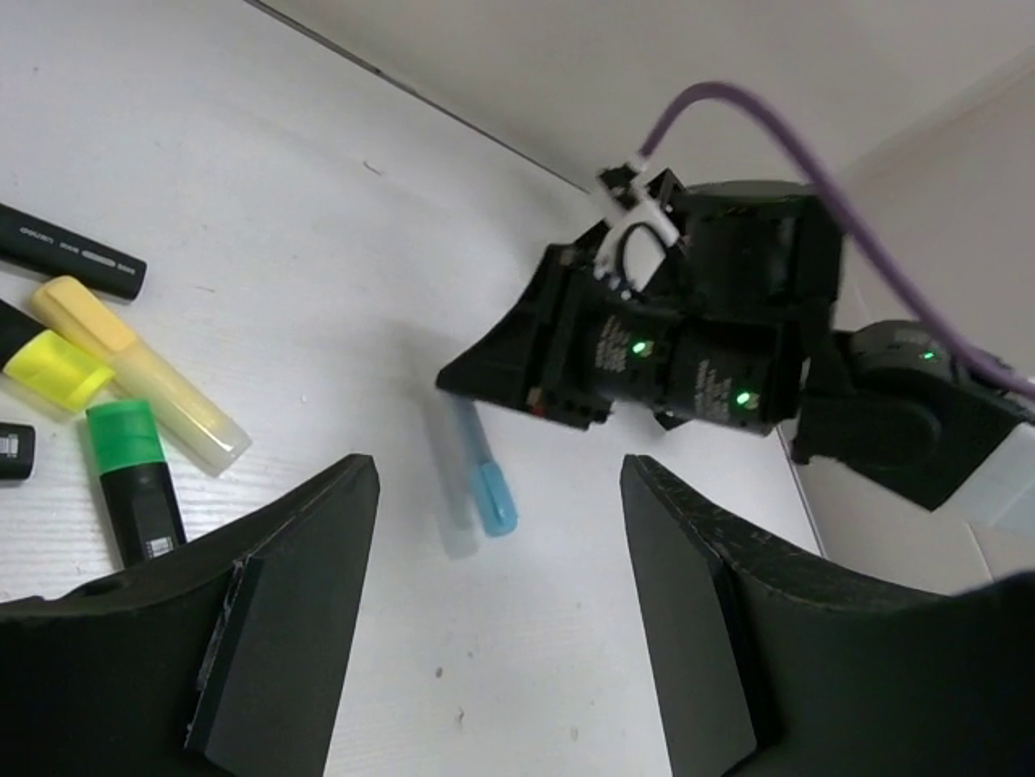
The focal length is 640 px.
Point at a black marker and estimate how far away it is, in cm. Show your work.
Pixel: (34, 243)
Opposite edges: (58, 276), (75, 234)
Span in pixels = sqrt((75 - 58)^2 + (276 - 234)^2) = 45 px
Real span ≈ 2.2 cm
Distance from the camera = focal length * real span / span in pixels = 640 * 2.2 / 45 = 31.3 cm
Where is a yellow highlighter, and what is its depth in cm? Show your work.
Pixel: (70, 308)
Opposite edges: (123, 389), (155, 353)
Span in pixels = sqrt((155 - 123)^2 + (389 - 353)^2) = 48 px
Real span ≈ 2.2 cm
Distance from the camera = focal length * real span / span in pixels = 640 * 2.2 / 48 = 29.3 cm
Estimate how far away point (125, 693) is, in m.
0.057
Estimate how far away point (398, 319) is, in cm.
44.5
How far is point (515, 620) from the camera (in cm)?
40.2
